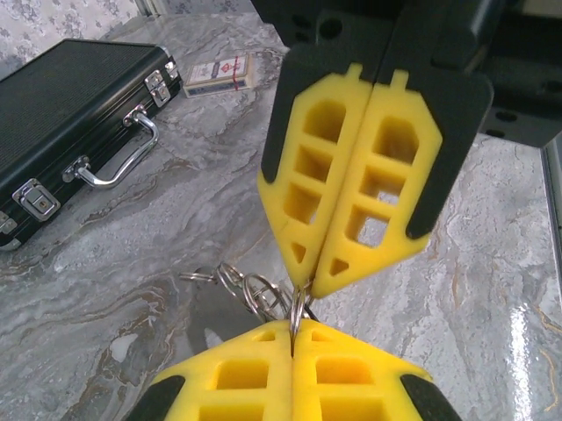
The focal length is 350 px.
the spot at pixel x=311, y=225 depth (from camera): 9.7 cm
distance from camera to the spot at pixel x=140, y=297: 28.3 cm
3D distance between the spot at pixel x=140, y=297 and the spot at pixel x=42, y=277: 10.9 cm
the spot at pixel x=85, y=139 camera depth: 36.7 cm
